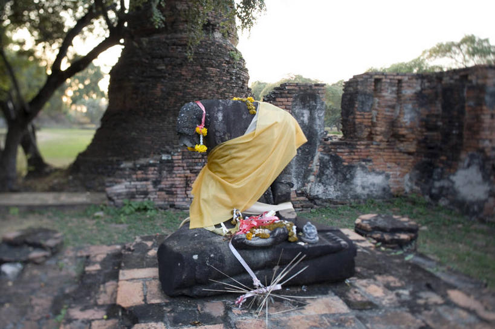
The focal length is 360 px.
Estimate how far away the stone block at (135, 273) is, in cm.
310.5
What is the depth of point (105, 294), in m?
3.472
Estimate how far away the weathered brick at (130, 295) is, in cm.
274.2
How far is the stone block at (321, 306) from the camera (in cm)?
249.8
